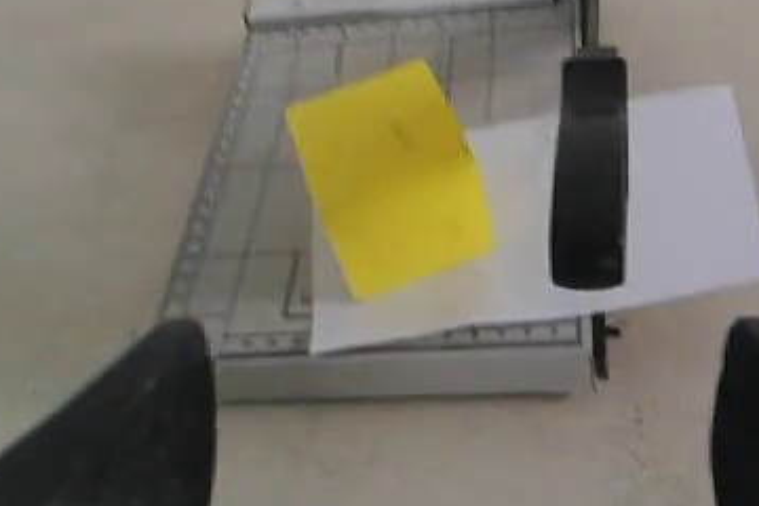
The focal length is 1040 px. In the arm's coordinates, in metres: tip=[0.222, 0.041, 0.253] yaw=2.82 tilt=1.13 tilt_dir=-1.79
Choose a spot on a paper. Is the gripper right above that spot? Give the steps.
Paper: pixel (696, 232)
Where the gripper would land: below the picture
Gap right in the picture: about 0.048 m
Gap up in the picture: about 0.200 m
Picture right, in the arm's axes = (cos(yaw), sin(yaw)) = (cos(2.82), sin(2.82)) = (-0.949, 0.316)
Picture up, in the arm's axes = (-sin(yaw), cos(yaw)) = (-0.316, -0.949)
Move = gap right * picture right + gap up * picture up = 0.048 * (-0.949, 0.316) + 0.200 * (-0.316, -0.949) = (-0.109, -0.175) m
New position = tip + move = (0.222, 0.041) + (-0.109, -0.175) = (0.113, -0.134) m
Distance to move = sqrt((-0.109)^2 + (-0.175)^2) = 0.206 m
Lined up (within 0.02 m)? 0.206 >= 0.02, so no
